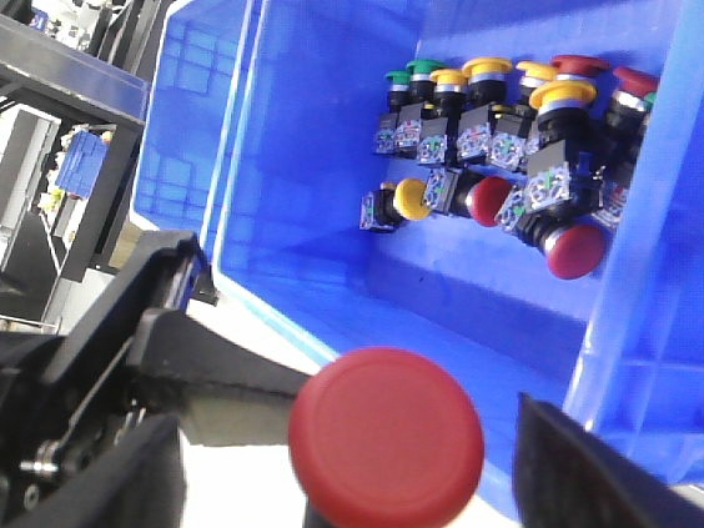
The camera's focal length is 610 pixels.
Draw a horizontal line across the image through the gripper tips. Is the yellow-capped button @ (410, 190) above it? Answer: Yes.
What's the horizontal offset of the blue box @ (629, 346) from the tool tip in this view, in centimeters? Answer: Right 9.5 centimeters.
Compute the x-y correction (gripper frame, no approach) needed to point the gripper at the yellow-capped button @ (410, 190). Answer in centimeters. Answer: Right 6.3 centimeters, down 3.8 centimeters.
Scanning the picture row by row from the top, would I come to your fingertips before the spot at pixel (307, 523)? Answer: Yes.
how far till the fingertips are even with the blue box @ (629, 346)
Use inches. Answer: Approx. 3.3 inches.
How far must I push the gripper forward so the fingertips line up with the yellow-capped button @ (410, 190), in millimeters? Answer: Approx. 430 millimeters.
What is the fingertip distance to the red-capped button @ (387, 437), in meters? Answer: Approx. 0.016 meters.
